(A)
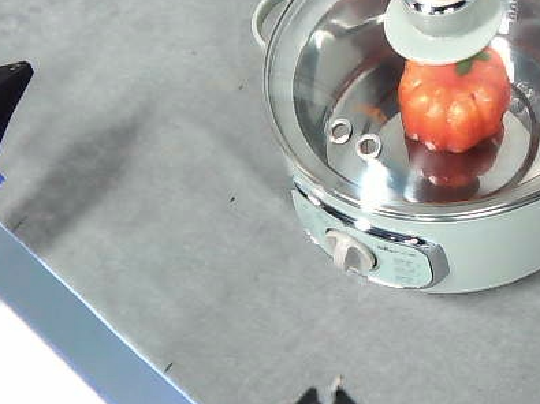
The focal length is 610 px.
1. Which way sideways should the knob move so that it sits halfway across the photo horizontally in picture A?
left
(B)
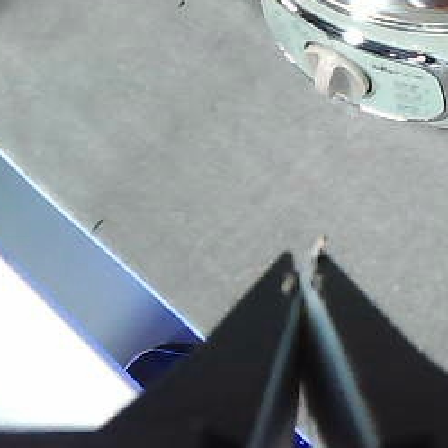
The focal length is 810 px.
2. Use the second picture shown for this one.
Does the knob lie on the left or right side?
right
